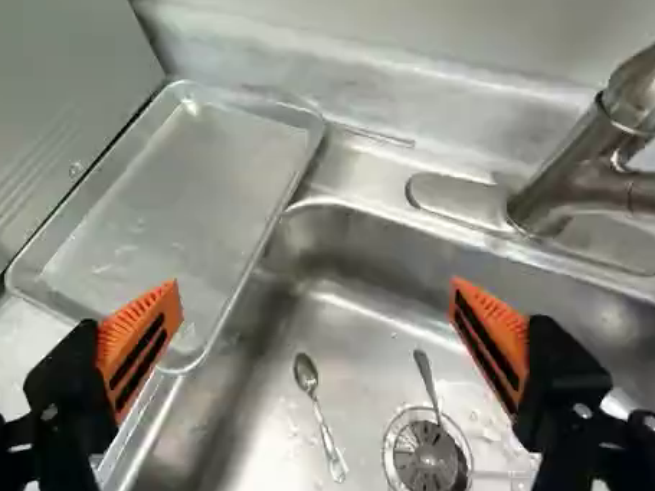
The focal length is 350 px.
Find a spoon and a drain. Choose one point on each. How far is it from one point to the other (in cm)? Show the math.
Spoon: pixel (304, 367), depth ≈ 50.5 cm
Drain: pixel (429, 460), depth ≈ 45.7 cm
Offset across the image ≈ 19.7 cm
Depth offset = 50.5 − 45.7 = 4.8 cm
Total distance = √(offset across the image² + depth offset²) = √(19.7² + 4.8²) = 20.3 cm
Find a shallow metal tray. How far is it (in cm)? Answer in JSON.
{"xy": [182, 202], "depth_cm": 41.1}
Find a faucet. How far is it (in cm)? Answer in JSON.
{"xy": [589, 173], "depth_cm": 25.8}
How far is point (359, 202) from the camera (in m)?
0.404
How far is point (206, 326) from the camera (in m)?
0.336
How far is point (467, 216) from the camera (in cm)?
37.6
